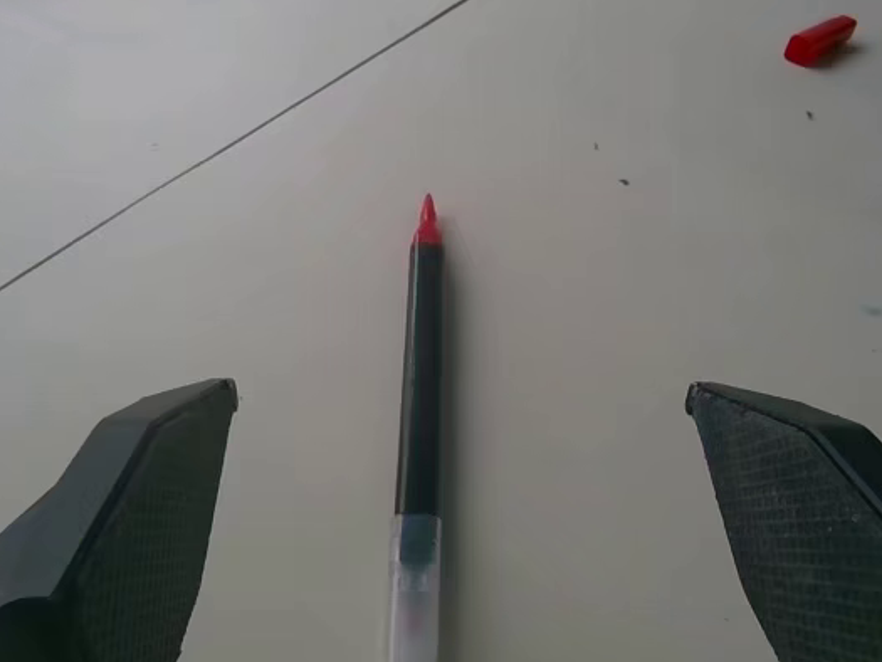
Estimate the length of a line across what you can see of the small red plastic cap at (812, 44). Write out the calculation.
Actual size: about 3.0 cm
Edge pixels: (786, 58), (855, 24)
Size in the image = sqrt((855 - 786)^2 + (58 - 24)^2) = 77 px
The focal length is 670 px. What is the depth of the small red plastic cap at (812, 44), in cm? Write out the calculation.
Distance from the camera = focal length * actual size / size in the image = 670 * 3.0 / 77 = 26.1 cm
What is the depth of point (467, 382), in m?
0.183
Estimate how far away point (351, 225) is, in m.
0.221
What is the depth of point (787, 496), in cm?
7.9
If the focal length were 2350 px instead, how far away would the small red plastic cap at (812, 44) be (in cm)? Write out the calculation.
Distance from the camera = focal length * actual size / size in the image = 2350 * 3.0 / 77 = 91.6 cm
